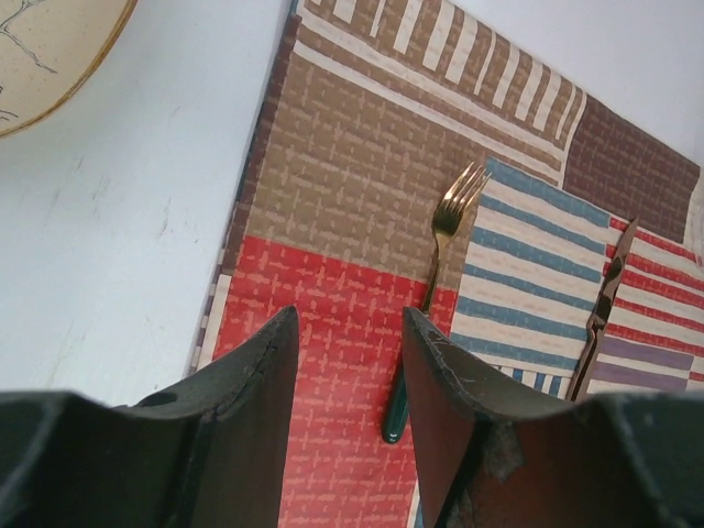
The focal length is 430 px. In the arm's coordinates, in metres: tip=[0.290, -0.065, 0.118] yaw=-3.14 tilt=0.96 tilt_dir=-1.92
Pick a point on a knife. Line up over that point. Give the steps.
Knife: pixel (597, 321)
Where the gripper would land: (269, 297)
Offset right in the image: about 0.288 m
Offset up in the image: about -0.033 m
Image right, in the arm's axes = (cos(yaw), sin(yaw)) = (cos(-3.14), sin(-3.14)) = (-1.000, -0.002)
Image up, in the arm's axes = (-sin(yaw), cos(yaw)) = (0.002, -1.000)
Move = offset right * image right + offset up * image up = 0.288 * (-1.000, -0.002) + (-0.033) * (0.002, -1.000) = (-0.288, 0.032) m
Goal = tip + move = (0.290, -0.065) + (-0.288, 0.032) = (0.002, -0.033) m
Length of the move = sqrt((-0.288)^2 + 0.032^2) = 0.290 m
Lined up before the move (within 0.02 m)? 0.290 >= 0.02, so no
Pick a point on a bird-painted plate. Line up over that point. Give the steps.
Bird-painted plate: pixel (55, 41)
Where the gripper would land: (269, 297)
Offset right in the image: about -0.099 m
Offset up in the image: about 0.117 m
Image right, in the arm's axes = (cos(yaw), sin(yaw)) = (cos(-3.14), sin(-3.14)) = (-1.000, -0.002)
Image up, in the arm's axes = (-sin(yaw), cos(yaw)) = (0.002, -1.000)
Move = offset right * image right + offset up * image up = -0.099 * (-1.000, -0.002) + 0.117 * (0.002, -1.000) = (0.099, -0.117) m
Goal = tip + move = (0.290, -0.065) + (0.099, -0.117) = (0.389, -0.182) m
Length of the move = sqrt(0.099^2 + (-0.117)^2) = 0.153 m
Lined up before the move (within 0.02 m)? 0.153 >= 0.02, so no
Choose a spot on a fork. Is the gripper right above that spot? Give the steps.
Fork: pixel (460, 197)
Where the gripper would land: (269, 297)
Offset right in the image: about 0.133 m
Offset up in the image: about 0.065 m
Image right, in the arm's axes = (cos(yaw), sin(yaw)) = (cos(-3.14), sin(-3.14)) = (-1.000, -0.002)
Image up, in the arm's axes = (-sin(yaw), cos(yaw)) = (0.002, -1.000)
Move = offset right * image right + offset up * image up = 0.133 * (-1.000, -0.002) + 0.065 * (0.002, -1.000) = (-0.133, -0.065) m
Goal = tip + move = (0.290, -0.065) + (-0.133, -0.065) = (0.157, -0.130) m
Length of the move = sqrt((-0.133)^2 + (-0.065)^2) = 0.148 m
Lined up (within 0.02 m)? 0.148 >= 0.02, so no
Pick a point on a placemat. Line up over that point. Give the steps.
Placemat: pixel (392, 92)
Where the gripper would land: (269, 297)
Offset right in the image: about 0.081 m
Offset up in the image: about 0.130 m
Image right, in the arm's axes = (cos(yaw), sin(yaw)) = (cos(-3.14), sin(-3.14)) = (-1.000, -0.002)
Image up, in the arm's axes = (-sin(yaw), cos(yaw)) = (0.002, -1.000)
Move = offset right * image right + offset up * image up = 0.081 * (-1.000, -0.002) + 0.130 * (0.002, -1.000) = (-0.081, -0.130) m
Goal = tip + move = (0.290, -0.065) + (-0.081, -0.130) = (0.209, -0.195) m
Length of the move = sqrt((-0.081)^2 + (-0.130)^2) = 0.153 m
Lined up before the move (within 0.02 m)? 0.153 >= 0.02, so no
